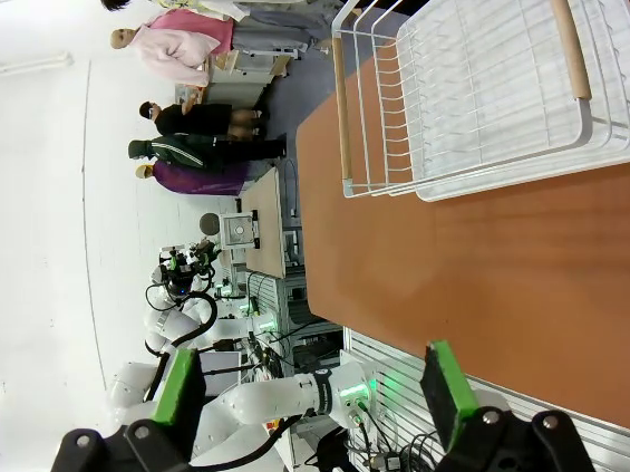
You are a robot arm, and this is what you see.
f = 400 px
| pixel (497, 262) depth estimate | 0.51m |
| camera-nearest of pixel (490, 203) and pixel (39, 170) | pixel (490, 203) |
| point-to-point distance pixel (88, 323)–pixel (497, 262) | 5.29m |
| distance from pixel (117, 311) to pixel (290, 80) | 3.57m |
